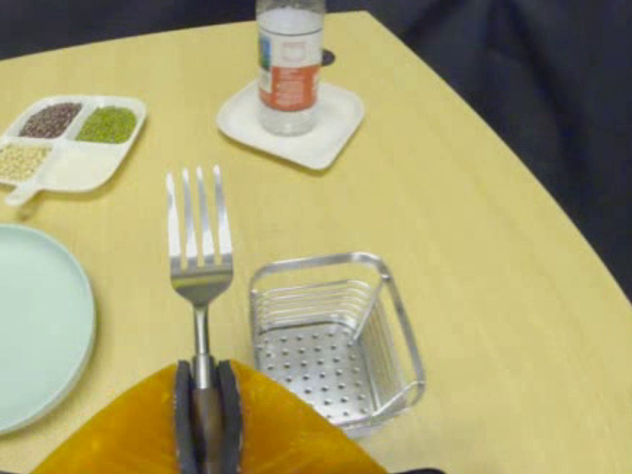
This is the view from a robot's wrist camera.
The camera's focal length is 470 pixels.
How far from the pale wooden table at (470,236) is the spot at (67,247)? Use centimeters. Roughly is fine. ~33 cm
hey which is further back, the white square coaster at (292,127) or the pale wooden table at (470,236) The white square coaster
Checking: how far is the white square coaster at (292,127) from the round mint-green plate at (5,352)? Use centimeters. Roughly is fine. ~35 cm
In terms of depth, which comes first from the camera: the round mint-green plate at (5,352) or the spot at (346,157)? The round mint-green plate at (5,352)
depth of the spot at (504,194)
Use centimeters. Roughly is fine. ~42 cm
